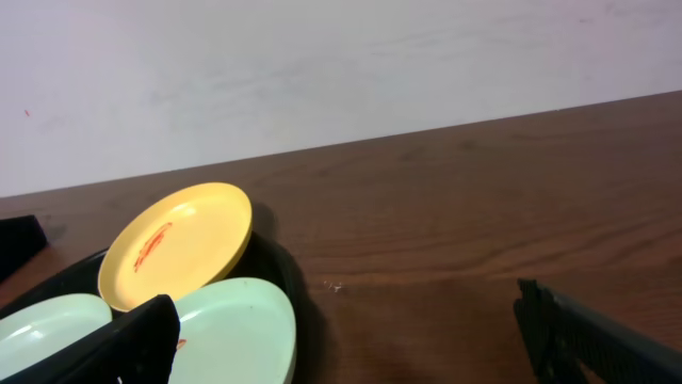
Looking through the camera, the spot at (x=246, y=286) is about 12 inches away.
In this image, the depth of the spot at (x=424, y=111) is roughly 23 inches.
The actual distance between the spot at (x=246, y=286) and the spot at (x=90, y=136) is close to 22 inches.
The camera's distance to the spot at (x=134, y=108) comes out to 25 inches.
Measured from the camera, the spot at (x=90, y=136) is 26 inches away.
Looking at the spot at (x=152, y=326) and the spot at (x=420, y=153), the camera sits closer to the spot at (x=152, y=326).
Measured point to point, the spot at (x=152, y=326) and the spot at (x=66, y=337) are 14 inches apart.
